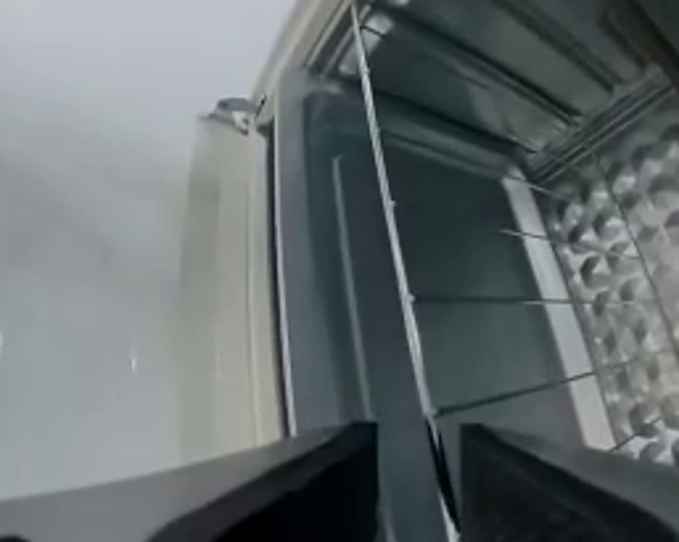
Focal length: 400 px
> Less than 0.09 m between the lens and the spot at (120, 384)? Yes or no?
no
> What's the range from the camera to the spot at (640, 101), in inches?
about 9.1 in
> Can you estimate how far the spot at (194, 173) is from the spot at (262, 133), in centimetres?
about 5.3 cm
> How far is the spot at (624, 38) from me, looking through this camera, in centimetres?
about 18.7 cm
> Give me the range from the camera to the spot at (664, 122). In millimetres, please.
about 220 mm
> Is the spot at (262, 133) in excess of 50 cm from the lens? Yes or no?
no
